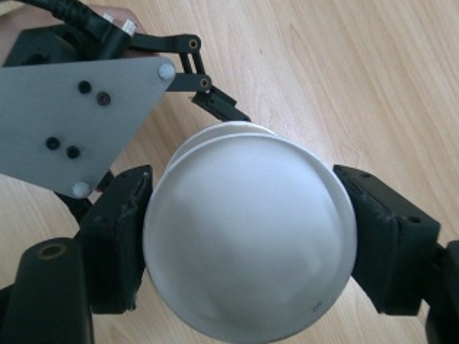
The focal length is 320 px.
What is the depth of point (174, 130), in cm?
30.6
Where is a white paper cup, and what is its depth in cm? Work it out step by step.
Location: (249, 232)
Opposite edges: (154, 191), (344, 286)
Apparent span = sqrt((344 - 154)**2 + (286 - 191)**2) = 212 px
Physical span ~ 5.4 cm
Distance from the camera = focal length * physical span / apparent span = 320 * 5.4 / 212 = 8.2 cm
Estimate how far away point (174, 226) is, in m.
0.080
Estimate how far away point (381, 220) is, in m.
0.075
